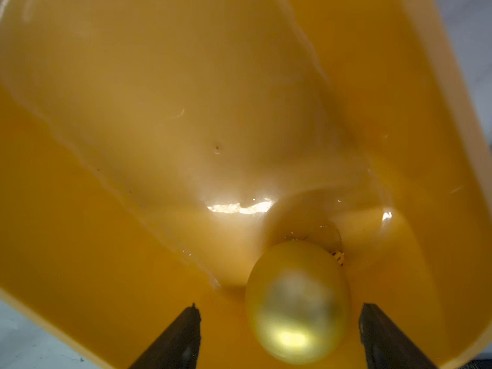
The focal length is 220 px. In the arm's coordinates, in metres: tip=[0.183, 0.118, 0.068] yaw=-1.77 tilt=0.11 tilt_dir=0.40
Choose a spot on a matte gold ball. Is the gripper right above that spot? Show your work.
Matte gold ball: pixel (296, 292)
Going straight down, the gripper lands at: (281, 290)
Offset right in the image: about 0.007 m
Offset up in the image: about -0.001 m
Image right, in the arm's axes = (cos(yaw), sin(yaw)) = (cos(-1.77), sin(-1.77)) = (-0.198, -0.980)
Image up, in the arm's axes = (-sin(yaw), cos(yaw)) = (0.980, -0.198)
Move = offset right * image right + offset up * image up = 0.007 * (-0.198, -0.980) + (-0.001) * (0.980, -0.198) = (-0.002, -0.007) m
Goal = tip + move = (0.183, 0.118) + (-0.002, -0.007) = (0.181, 0.111) m
Length of the move = sqrt((-0.002)^2 + (-0.007)^2) = 0.007 m
Lined up (within 0.02 m)? 0.007 < 0.02, so yes
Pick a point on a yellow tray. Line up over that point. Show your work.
Yellow tray: pixel (185, 131)
Going straight down, the gripper lands at: (281, 290)
Offset right in the image: about -0.055 m
Offset up in the image: about 0.066 m
Image right, in the arm's axes = (cos(yaw), sin(yaw)) = (cos(-1.77), sin(-1.77)) = (-0.198, -0.980)
Image up, in the arm's axes = (-sin(yaw), cos(yaw)) = (0.980, -0.198)
Move = offset right * image right + offset up * image up = -0.055 * (-0.198, -0.980) + 0.066 * (0.980, -0.198) = (0.076, 0.041) m
Goal = tip + move = (0.183, 0.118) + (0.076, 0.041) = (0.259, 0.159) m
Length of the move = sqrt(0.076^2 + 0.041^2) = 0.086 m
Lined up already (within 0.02 m)? 0.086 >= 0.02, so no
